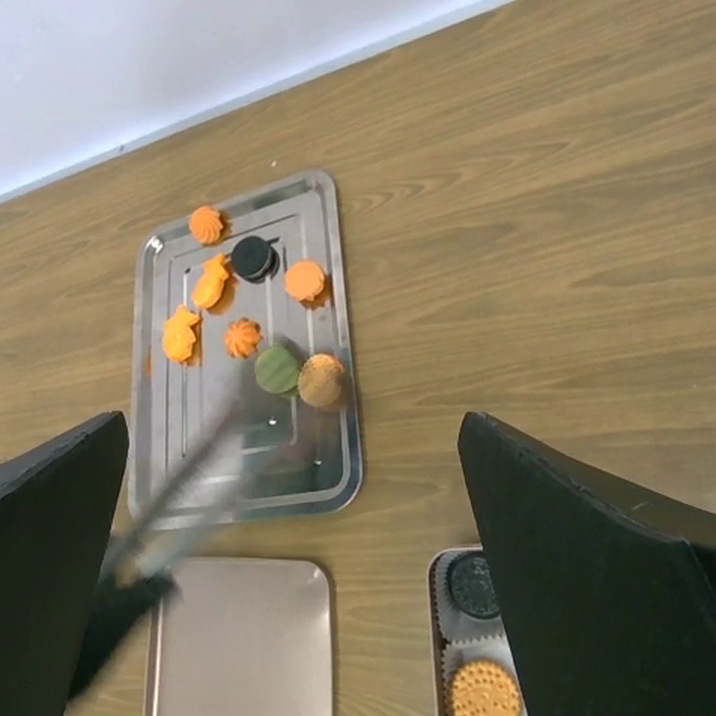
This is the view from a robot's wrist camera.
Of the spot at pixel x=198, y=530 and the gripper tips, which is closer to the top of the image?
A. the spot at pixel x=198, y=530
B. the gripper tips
B. the gripper tips
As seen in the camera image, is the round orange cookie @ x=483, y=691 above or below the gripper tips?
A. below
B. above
A. below
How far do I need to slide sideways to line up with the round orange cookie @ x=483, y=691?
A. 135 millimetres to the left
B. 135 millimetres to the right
B. 135 millimetres to the right
